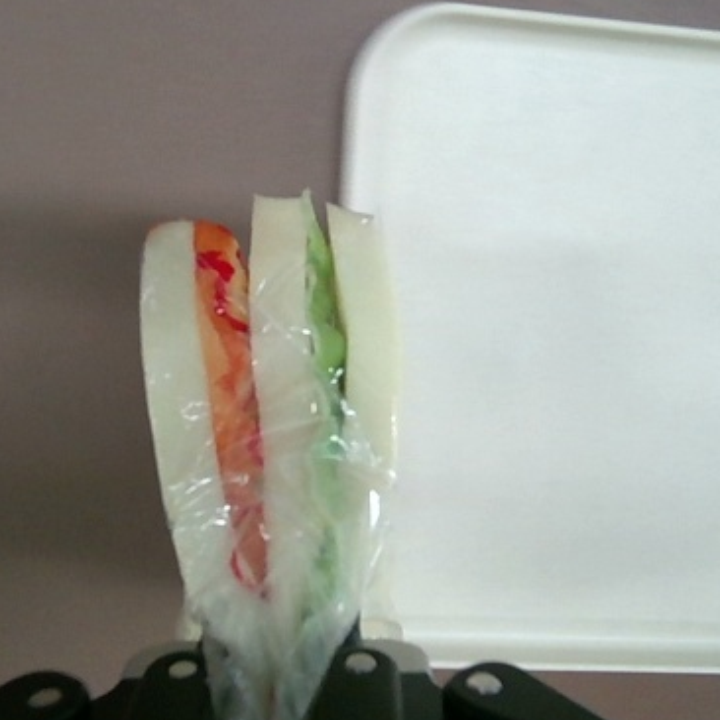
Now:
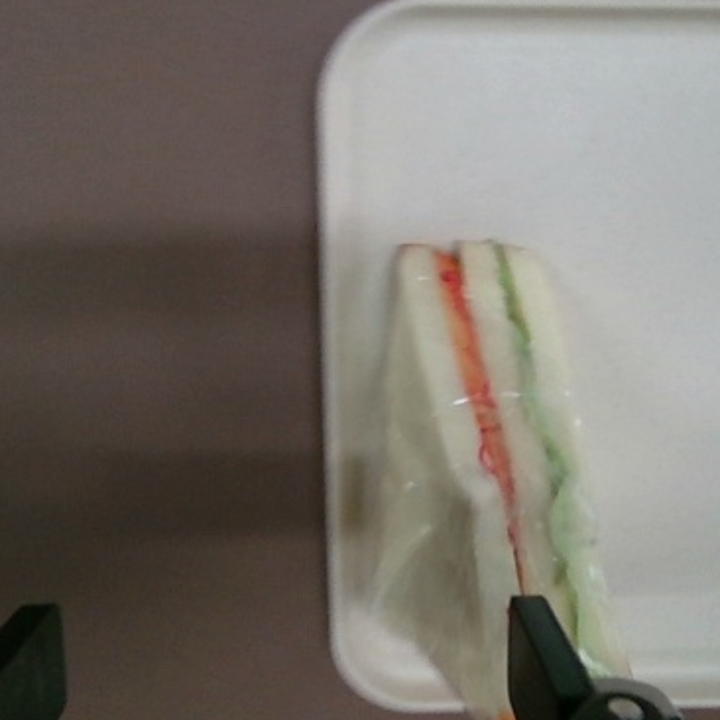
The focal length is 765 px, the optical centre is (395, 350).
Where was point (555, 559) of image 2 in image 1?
moved
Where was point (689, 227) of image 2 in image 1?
[673, 235]
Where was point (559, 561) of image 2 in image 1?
moved
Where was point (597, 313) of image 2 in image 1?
[585, 307]
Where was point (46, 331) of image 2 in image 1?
[69, 289]
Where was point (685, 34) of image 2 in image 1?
[683, 60]
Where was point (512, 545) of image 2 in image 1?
moved
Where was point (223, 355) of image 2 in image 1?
hidden
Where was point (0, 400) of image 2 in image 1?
[18, 352]
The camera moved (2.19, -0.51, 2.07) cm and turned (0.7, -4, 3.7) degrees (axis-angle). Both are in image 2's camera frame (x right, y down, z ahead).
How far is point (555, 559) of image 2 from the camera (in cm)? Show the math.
Same point in image 1: it moved, so can't triangulate
Depth by eye ≈ 19.2 cm
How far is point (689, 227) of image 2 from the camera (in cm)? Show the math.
Same point in image 1: (673, 235)
Lens distortion: small
Corrected for the turn = (673, 235) rotated by (-0.7, 4, -3.7) degrees = (726, 222)
Disparity in x = 726 − 689 = 37 px
Pixels from centre = 726 − 395 = 331 px
Depth = (focal length × move right − pixels from centre × move ahead) ÷ disparity = (765 × 2.19 − 331 × 2.07) ÷ 37 = (1675.35 − 685.17) ÷ 37 = 990.18 ÷ 37 = 26.8 cm
